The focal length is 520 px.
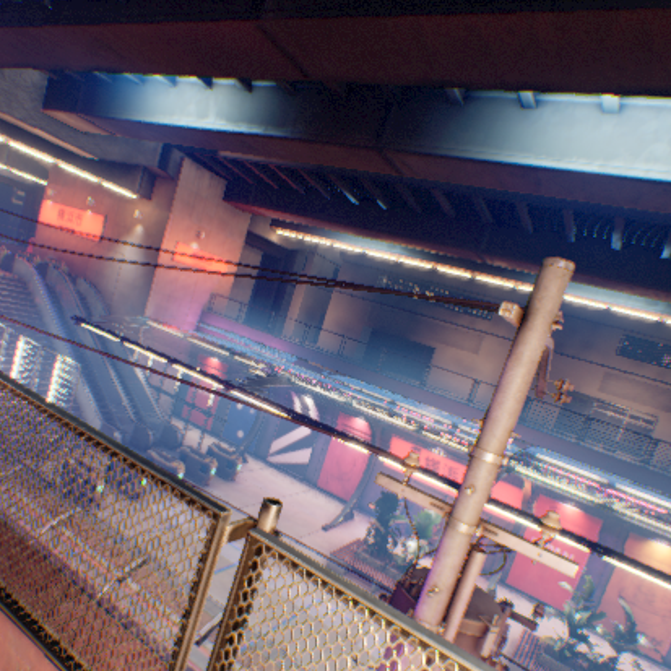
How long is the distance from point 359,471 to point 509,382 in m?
23.9

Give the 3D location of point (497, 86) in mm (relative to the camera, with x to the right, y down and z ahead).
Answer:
(2828, -4291, 9862)

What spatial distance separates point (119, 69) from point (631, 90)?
41.3 feet

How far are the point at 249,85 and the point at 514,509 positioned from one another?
14.6 metres

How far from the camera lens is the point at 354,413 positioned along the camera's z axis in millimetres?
27253

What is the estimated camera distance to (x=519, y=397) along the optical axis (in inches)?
142

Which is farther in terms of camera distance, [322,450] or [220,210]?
[220,210]

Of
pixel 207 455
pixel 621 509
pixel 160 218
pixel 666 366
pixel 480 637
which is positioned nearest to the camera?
pixel 480 637

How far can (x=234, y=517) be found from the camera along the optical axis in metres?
21.0

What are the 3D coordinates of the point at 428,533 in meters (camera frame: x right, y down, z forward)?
(3.43, 7.46, 18.84)

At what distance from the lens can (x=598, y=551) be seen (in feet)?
31.0

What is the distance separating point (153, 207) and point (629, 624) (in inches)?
1147

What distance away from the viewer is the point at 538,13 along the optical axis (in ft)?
25.3

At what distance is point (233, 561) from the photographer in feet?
57.2

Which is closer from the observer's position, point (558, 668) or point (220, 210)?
point (558, 668)

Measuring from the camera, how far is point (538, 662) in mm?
16006

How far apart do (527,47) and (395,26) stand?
2.08m

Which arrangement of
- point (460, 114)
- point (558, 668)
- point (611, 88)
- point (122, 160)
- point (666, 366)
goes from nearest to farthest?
point (611, 88) → point (460, 114) → point (558, 668) → point (122, 160) → point (666, 366)

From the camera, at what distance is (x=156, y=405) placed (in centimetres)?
2806

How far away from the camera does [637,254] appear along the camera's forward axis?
21593 millimetres

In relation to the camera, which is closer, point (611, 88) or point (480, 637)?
point (480, 637)

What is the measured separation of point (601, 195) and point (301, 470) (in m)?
20.2

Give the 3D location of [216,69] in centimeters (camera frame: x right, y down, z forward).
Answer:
(-281, -613, 1284)
